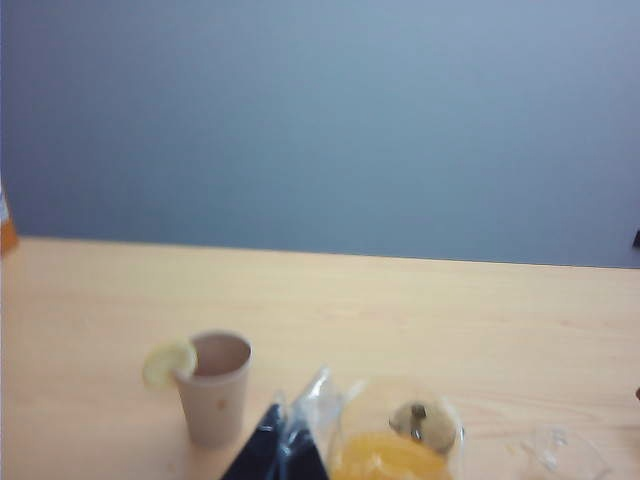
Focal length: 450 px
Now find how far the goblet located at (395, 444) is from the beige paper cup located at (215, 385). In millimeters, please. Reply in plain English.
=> Straight-line distance, the beige paper cup located at (215, 385) to the goblet located at (395, 444): 190 mm.
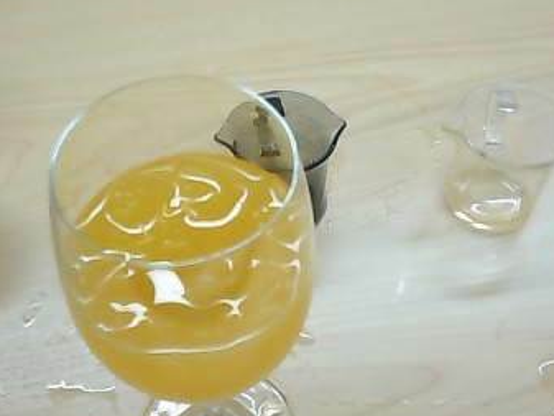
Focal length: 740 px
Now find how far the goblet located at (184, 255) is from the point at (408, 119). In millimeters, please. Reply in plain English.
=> Straight-line distance, the point at (408, 119) to the goblet located at (184, 255): 290 mm.
